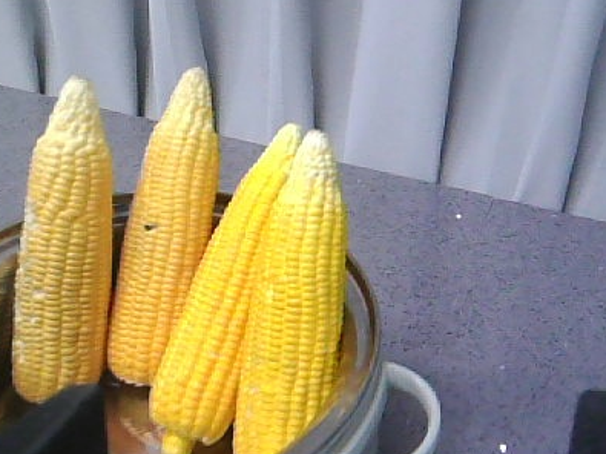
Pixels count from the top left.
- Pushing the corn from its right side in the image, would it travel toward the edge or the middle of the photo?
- the edge
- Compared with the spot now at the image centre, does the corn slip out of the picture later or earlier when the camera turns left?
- later
